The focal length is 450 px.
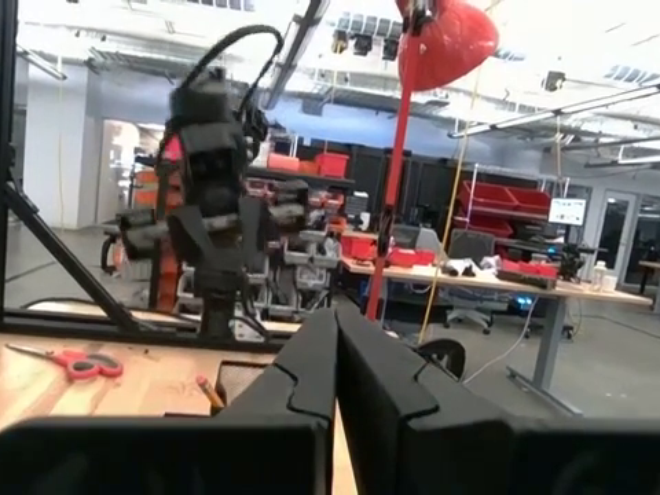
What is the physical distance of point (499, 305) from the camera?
13.857 ft

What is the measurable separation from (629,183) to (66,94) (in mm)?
6119

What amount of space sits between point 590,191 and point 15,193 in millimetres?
5584

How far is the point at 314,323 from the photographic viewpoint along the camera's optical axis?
0.093 metres

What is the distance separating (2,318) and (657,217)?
6.040 m

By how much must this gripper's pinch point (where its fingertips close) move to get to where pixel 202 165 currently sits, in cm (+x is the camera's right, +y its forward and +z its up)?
(-12.2, 30.6, 9.7)

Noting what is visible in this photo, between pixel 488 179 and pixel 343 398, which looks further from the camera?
pixel 488 179

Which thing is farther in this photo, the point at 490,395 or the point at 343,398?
the point at 490,395

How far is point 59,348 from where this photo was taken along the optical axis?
0.600 meters

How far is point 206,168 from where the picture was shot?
1.371 feet

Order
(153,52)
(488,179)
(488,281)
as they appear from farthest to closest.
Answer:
(488,179)
(153,52)
(488,281)

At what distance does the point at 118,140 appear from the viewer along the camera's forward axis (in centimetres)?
470.2

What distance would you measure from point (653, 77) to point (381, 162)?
8.118 feet

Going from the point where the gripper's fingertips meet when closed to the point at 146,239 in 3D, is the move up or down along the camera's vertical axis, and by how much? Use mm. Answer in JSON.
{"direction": "up", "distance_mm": 26}

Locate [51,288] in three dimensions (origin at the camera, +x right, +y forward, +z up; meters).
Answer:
(-2.035, 3.055, -0.297)

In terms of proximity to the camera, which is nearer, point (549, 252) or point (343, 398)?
point (343, 398)

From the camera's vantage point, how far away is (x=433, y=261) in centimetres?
259.6

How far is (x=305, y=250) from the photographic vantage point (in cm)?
218.2

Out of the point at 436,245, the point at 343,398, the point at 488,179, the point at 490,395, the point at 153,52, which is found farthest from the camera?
the point at 488,179

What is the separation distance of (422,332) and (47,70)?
446.3 centimetres

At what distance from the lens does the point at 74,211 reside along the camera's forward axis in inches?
179.53

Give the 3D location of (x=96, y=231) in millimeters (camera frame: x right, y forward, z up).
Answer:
(-2567, 4660, 174)

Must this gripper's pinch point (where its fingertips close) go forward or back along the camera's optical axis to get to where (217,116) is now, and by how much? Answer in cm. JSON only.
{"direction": "forward", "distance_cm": 31.4}

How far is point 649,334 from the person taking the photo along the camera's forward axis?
181.69 inches

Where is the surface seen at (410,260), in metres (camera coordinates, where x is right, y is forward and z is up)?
(0.427, 2.451, -0.071)

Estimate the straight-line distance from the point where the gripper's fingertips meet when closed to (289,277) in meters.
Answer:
2.160

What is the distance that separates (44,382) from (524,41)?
4310mm
